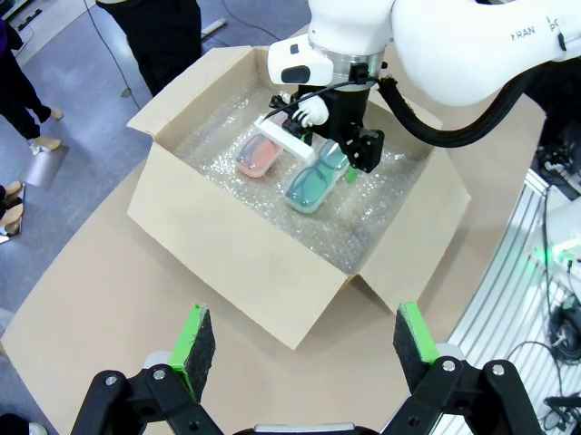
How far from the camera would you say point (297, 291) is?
41.0 cm

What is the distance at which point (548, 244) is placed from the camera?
64.4 cm

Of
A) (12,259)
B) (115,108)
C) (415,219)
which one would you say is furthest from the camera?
(115,108)

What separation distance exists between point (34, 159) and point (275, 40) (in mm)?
1766

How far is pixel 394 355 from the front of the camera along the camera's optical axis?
17.60 inches

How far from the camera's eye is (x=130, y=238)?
51.2 cm

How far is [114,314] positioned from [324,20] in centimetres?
50.3

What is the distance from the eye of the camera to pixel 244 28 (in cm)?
198.8

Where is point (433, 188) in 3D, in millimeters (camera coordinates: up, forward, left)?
(49, 443, -206)

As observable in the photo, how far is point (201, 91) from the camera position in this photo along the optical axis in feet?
1.654

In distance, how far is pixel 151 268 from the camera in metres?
0.494

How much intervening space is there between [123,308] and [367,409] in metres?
0.407

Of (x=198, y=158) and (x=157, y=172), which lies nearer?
(x=157, y=172)

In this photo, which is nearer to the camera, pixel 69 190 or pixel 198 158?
pixel 198 158

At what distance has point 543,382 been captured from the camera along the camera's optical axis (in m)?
0.535

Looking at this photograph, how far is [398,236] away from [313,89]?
212mm

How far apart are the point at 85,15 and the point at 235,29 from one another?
5.432 feet

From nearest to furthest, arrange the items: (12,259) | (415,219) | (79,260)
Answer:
(415,219), (79,260), (12,259)

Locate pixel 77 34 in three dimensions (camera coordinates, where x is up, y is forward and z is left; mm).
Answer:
(1638, 2094, 1851)

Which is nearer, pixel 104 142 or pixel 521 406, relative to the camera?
pixel 521 406

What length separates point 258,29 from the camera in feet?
6.506

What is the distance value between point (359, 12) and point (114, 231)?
0.500 m

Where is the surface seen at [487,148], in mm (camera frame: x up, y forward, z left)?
(153, 577, -404)
